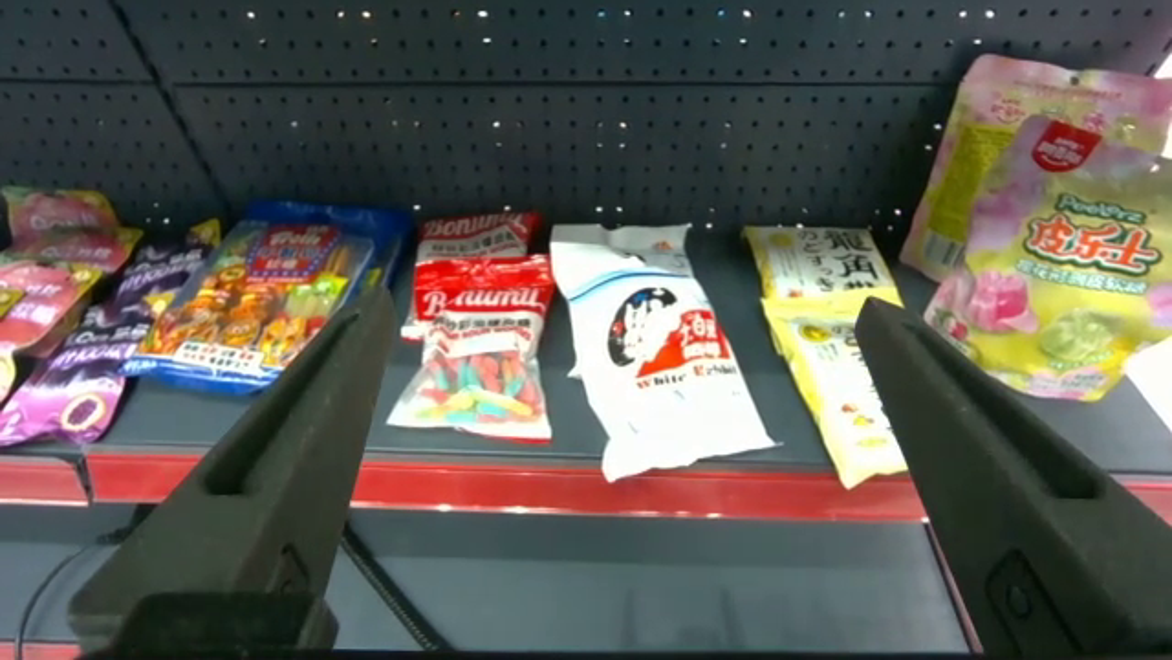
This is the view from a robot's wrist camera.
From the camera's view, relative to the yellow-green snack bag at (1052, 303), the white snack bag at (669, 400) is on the left.
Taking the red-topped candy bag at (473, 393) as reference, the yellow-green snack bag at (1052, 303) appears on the right side in the photo.
